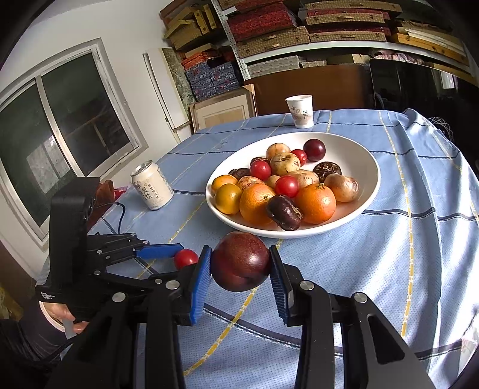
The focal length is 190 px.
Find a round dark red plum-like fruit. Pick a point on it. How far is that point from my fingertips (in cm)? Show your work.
Where the fingertips would meet: at (242, 255), depth ≈ 12.9 cm
Round dark red plum-like fruit: at (240, 261), depth ≈ 10.6 cm
Ahead = object depth − fingertip depth = 10.6 − 12.9 = -2.3 cm
Right of the fingertips ≈ -0.1 cm
Down from the fingertips ≈ -0.3 cm
Distance = √(ahead² + right² + down²) = √((-2.3)² + (-0.1)² + (-0.3)²) = 2.3 cm
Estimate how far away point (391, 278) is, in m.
0.120
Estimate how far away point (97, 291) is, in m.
0.104
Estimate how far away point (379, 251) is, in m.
0.145
